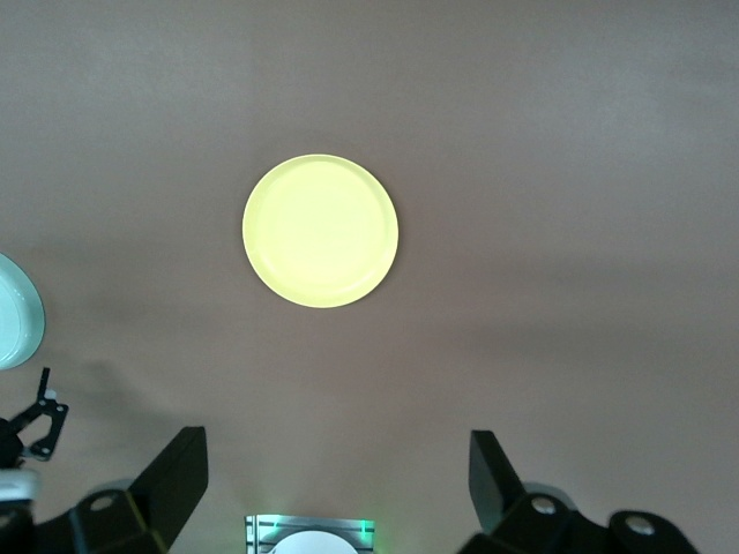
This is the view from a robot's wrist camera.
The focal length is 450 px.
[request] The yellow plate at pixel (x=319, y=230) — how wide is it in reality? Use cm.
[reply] 18.5
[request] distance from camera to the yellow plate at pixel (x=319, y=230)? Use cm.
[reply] 54.3
